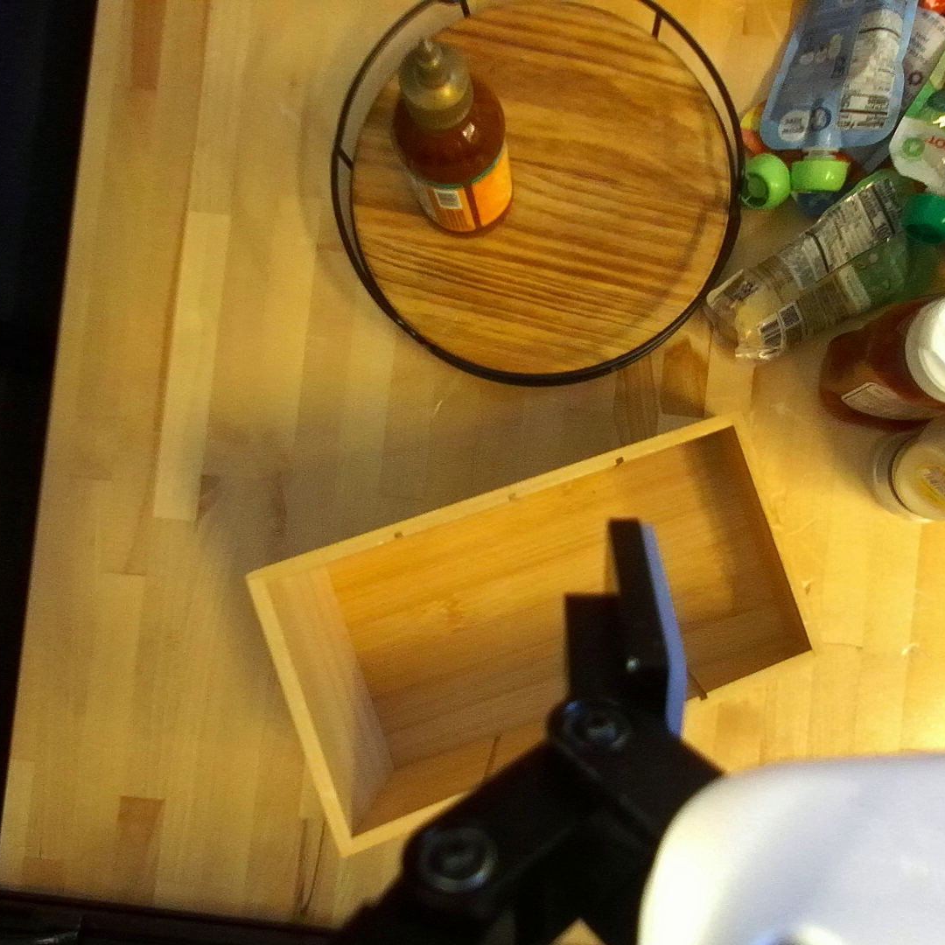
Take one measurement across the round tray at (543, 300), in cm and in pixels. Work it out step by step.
True span ~ 24.3 cm
Edges: (332, 192), (736, 192)
Span in pixels = 736 - 332 = 404 px
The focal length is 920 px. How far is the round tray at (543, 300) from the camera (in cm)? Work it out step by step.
Distance = focal length * true span / span in pixels = 920 * 24.3 / 404 = 55.3 cm
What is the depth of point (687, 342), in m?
0.573
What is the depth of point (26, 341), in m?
0.792
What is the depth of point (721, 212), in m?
0.549
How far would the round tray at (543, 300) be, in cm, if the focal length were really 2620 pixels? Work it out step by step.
Distance = focal length * true span / span in pixels = 2620 * 24.3 / 404 = 157.6 cm
